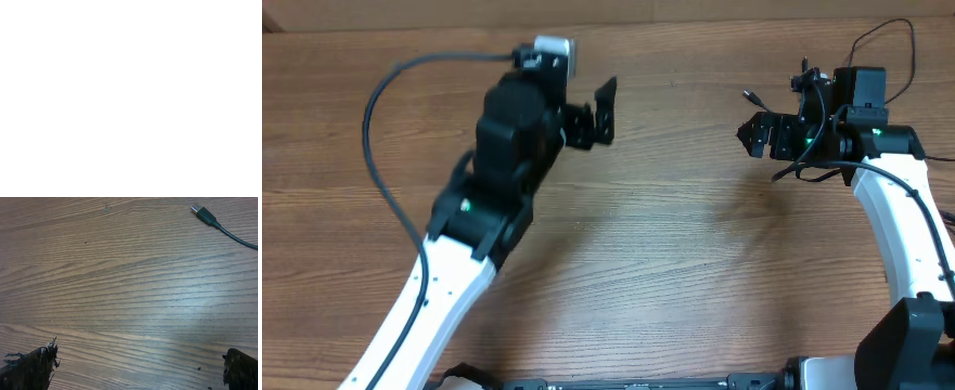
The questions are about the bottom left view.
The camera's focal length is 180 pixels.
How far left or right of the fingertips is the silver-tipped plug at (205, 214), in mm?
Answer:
89mm right
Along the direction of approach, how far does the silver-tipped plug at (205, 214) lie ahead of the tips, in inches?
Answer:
About 7.7in
